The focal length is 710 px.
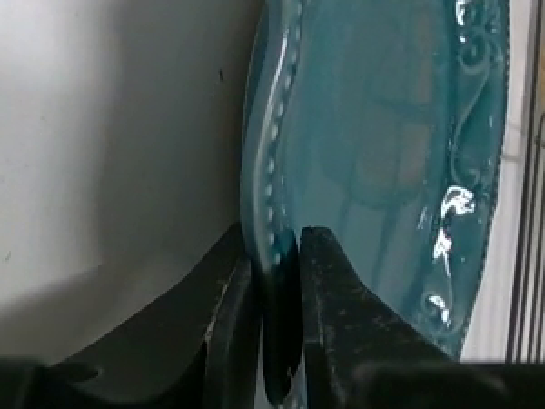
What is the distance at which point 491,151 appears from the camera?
0.896 ft

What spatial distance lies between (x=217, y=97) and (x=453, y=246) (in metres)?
0.144

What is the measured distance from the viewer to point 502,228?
1.237 ft

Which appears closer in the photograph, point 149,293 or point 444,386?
point 444,386

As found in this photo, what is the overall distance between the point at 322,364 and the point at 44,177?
61mm

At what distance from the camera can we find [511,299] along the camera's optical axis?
407 millimetres

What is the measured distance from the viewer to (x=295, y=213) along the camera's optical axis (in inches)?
6.73

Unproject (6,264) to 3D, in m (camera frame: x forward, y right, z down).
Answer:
(0.112, -0.041, 0.009)

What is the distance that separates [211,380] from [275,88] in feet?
0.213

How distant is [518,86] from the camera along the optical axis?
0.379 meters

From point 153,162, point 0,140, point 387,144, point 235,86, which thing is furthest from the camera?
point 387,144

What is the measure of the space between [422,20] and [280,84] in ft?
0.391

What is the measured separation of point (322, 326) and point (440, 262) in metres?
0.180

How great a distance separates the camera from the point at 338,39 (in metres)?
0.184

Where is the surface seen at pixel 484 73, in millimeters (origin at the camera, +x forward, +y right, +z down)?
(261, 80, -49)

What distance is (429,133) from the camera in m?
0.248

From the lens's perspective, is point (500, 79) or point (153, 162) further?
point (500, 79)

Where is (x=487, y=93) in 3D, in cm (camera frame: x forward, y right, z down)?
(26.6, 8.2, -4.2)

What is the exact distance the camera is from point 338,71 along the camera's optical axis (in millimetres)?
186

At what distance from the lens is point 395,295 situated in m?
0.238

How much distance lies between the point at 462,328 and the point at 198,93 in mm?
160

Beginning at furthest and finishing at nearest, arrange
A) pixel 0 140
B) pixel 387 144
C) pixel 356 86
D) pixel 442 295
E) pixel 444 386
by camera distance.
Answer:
pixel 442 295 > pixel 387 144 > pixel 356 86 > pixel 0 140 > pixel 444 386

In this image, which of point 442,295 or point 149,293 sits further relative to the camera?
point 442,295
